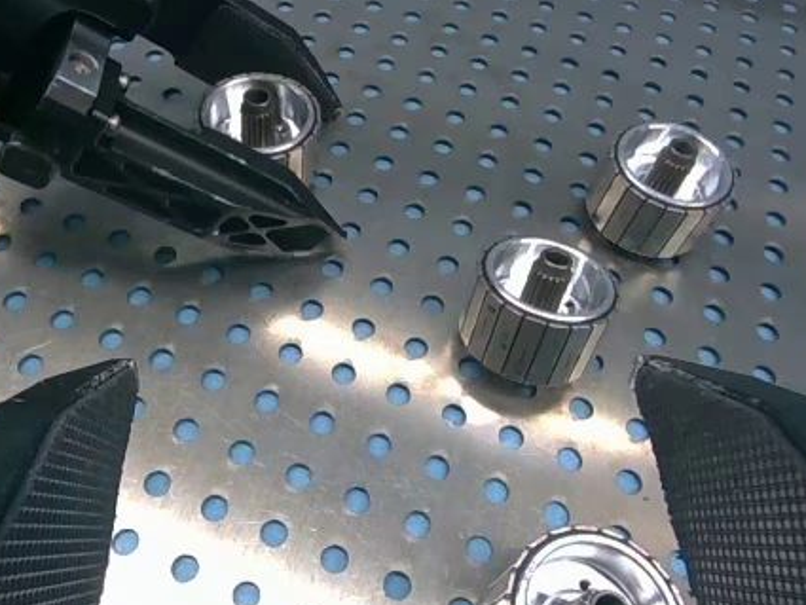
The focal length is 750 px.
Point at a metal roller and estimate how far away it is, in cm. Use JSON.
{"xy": [543, 298], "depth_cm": 19.5}
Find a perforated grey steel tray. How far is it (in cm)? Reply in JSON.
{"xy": [332, 478], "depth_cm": 18.8}
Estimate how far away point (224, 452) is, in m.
0.190
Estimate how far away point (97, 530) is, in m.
0.086
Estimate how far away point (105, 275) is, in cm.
21.8
